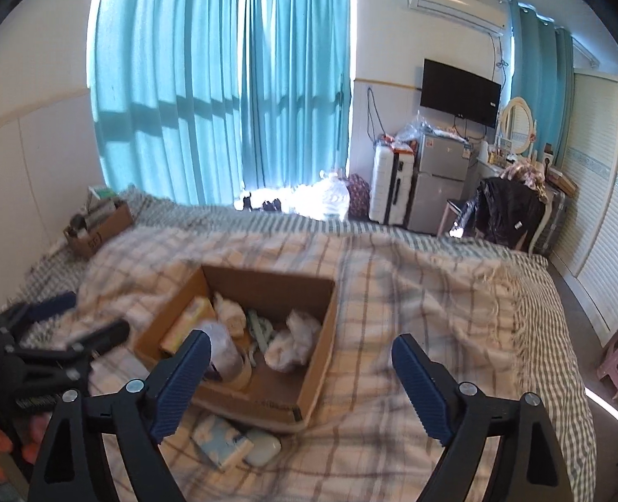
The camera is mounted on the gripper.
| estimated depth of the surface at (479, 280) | 350 mm |
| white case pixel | (263, 447) |
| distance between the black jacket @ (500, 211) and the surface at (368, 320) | 1098 mm |
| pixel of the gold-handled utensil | not visible |
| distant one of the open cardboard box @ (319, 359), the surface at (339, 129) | the surface at (339, 129) |
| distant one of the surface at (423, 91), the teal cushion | not found |
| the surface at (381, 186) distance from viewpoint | 1803 mm |
